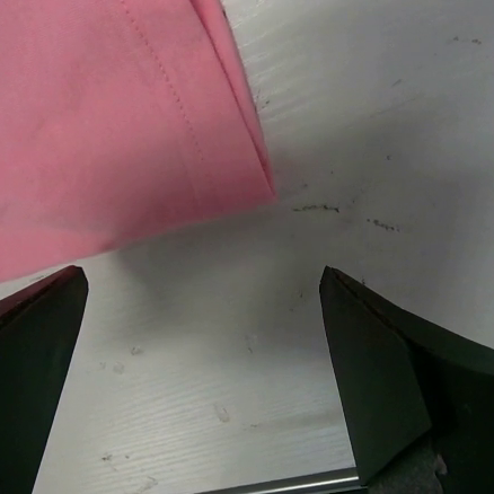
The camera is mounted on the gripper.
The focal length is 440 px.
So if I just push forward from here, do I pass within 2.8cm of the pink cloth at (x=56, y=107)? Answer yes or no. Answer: No
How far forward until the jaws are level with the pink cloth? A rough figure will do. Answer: 4cm
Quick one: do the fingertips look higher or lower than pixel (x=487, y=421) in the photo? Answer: Higher
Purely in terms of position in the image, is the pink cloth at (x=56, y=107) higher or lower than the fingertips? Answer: Higher
